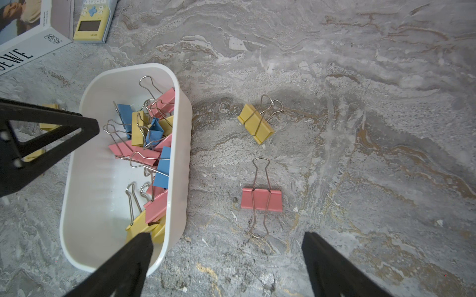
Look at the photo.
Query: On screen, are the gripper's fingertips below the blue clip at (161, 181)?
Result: yes
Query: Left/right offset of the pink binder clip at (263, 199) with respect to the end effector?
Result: right: 0.044m
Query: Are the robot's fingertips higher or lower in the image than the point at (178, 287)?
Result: higher
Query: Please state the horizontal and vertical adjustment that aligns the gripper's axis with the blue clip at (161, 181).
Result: left: 0.090m and down: 0.048m
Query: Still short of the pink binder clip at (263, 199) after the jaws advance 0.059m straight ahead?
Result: yes
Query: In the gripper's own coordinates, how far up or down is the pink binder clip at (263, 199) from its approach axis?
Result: down: 0.064m
